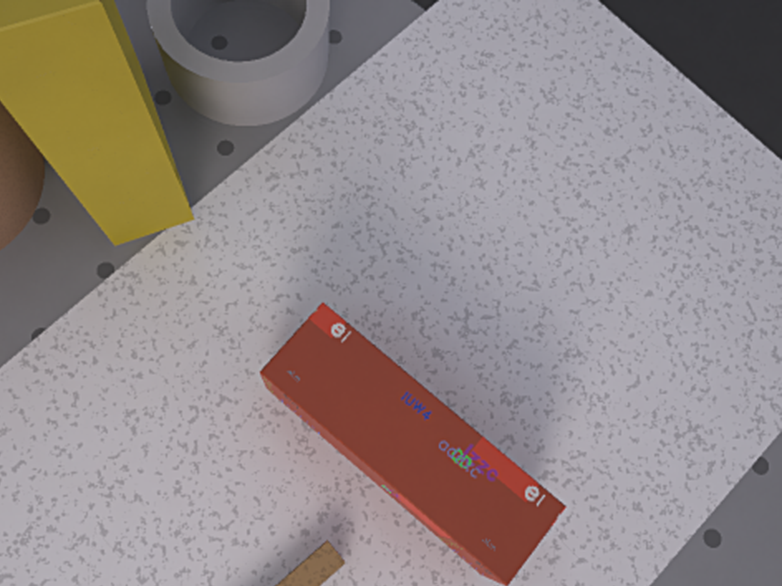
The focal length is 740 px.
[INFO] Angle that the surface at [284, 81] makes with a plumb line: 1 degree
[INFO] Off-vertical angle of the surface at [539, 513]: 90 degrees
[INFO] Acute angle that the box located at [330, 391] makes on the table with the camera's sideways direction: 40 degrees
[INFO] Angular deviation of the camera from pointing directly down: 17 degrees
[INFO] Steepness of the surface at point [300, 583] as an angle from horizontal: 0 degrees
